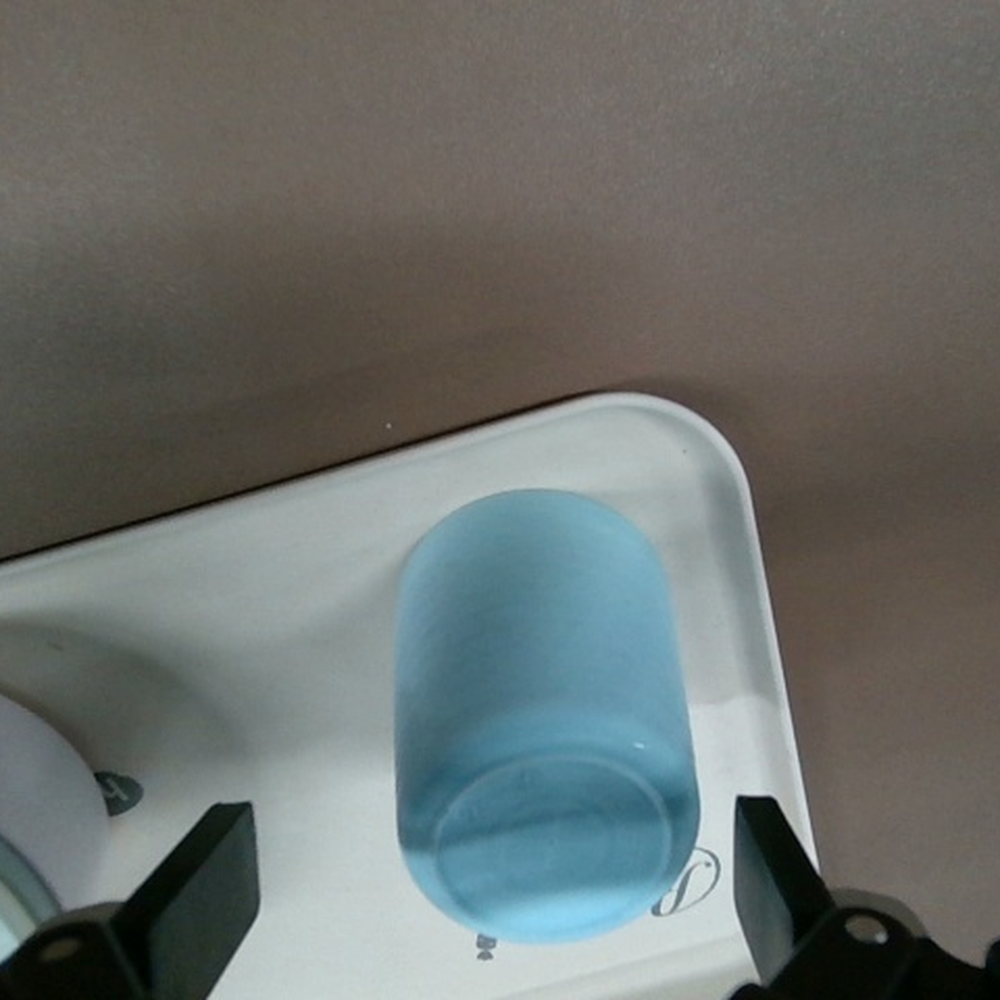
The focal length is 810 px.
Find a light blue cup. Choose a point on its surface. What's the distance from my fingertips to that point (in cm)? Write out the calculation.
Where the fingertips would meet: at (499, 814), depth ~ 16.4 cm
Light blue cup: at (546, 776), depth ~ 13.9 cm
Ahead = object depth - fingertip depth = 13.9 - 16.4 = -2.5 cm
Right of the fingertips ~ 1.0 cm
Down from the fingertips ~ -1.6 cm
Straight-line distance = sqrt(ahead**2 + right**2 + down**2) = sqrt((-2.5)**2 + 1.0**2 + (-1.6)**2) = 3.1 cm
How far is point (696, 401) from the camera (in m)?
0.21
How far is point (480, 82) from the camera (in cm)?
17.6
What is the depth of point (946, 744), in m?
0.26
